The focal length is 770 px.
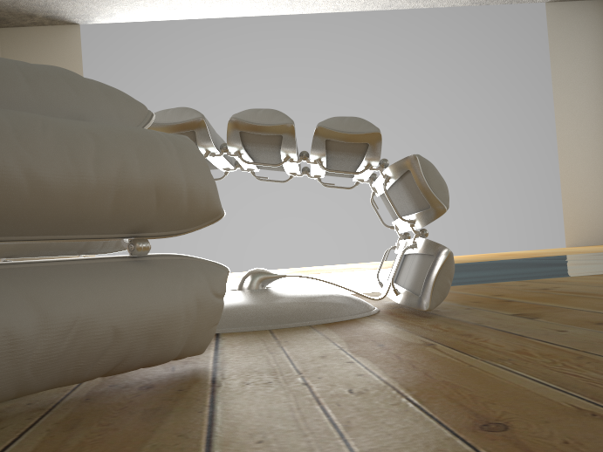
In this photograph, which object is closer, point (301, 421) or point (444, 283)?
point (301, 421)

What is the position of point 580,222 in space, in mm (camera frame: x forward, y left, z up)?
(7691, -2763, 29)

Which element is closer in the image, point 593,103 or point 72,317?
point 72,317

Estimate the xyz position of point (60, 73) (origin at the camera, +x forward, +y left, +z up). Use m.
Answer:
(0.95, 0.30, 0.19)

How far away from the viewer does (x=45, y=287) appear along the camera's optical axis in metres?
0.74

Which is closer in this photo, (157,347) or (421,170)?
(157,347)

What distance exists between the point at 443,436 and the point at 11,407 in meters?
0.47

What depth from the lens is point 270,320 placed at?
4.70 feet

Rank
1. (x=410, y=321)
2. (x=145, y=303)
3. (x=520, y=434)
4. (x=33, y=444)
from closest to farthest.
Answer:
(x=520, y=434)
(x=33, y=444)
(x=145, y=303)
(x=410, y=321)

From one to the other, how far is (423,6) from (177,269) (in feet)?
23.4

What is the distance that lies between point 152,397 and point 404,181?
797 millimetres

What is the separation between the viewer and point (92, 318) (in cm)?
77

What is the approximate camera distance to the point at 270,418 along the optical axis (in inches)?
25.2

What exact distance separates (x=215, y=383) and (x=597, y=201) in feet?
24.7

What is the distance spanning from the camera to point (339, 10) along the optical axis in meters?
7.48

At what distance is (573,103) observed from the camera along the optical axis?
7731 mm

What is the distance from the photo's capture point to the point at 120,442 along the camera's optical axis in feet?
1.94

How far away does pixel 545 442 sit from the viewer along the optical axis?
50cm

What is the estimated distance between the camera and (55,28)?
23.9 ft

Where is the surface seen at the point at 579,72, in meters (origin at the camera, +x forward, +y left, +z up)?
(7.75, -2.76, 1.52)

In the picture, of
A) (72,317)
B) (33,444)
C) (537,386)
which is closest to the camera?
(33,444)

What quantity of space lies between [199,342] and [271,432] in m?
0.37

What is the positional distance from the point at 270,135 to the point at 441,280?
412 millimetres
